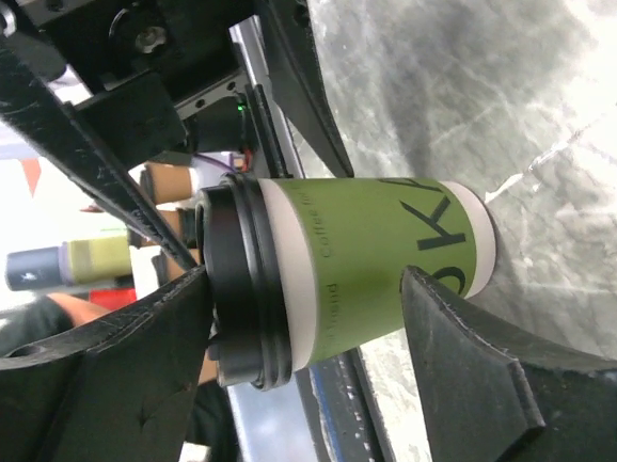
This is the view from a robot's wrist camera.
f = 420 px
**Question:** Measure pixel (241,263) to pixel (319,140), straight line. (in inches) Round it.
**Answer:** 4in

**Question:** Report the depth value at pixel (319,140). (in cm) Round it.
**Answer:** 21cm

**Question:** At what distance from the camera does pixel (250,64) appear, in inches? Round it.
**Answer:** 18in

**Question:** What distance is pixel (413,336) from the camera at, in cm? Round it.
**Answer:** 13cm

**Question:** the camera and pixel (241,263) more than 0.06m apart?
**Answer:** yes

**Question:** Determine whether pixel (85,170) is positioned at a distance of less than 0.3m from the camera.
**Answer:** yes

